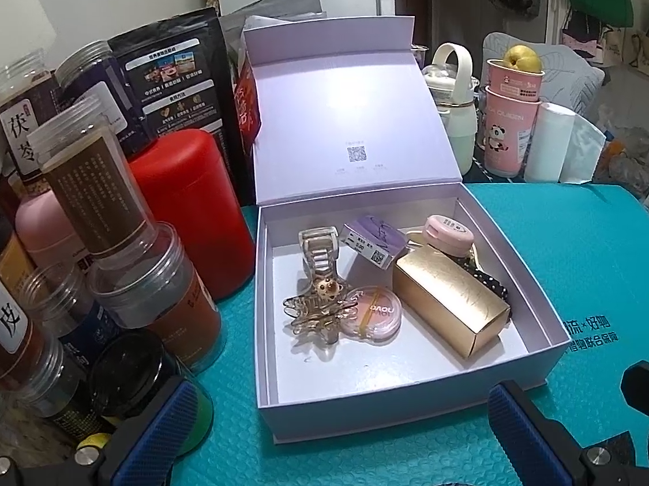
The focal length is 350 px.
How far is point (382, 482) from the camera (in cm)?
21.1
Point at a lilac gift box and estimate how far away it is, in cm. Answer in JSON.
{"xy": [352, 141], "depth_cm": 37.0}
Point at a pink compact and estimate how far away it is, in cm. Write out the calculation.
Pixel: (374, 320)
Opposite edges: (353, 308), (401, 320)
Size in pixels = sqrt((401 - 353)**2 + (320 - 308)**2) = 49 px
Actual size ~ 4.2 cm
Distance from the camera = focal length * actual size / size in pixels = 350 * 4.2 / 49 = 30.0 cm
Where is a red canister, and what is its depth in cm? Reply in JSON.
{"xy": [182, 177], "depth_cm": 25.5}
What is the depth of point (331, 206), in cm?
36.3
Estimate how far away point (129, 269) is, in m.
0.219
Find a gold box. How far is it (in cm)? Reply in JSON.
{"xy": [464, 313], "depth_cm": 26.0}
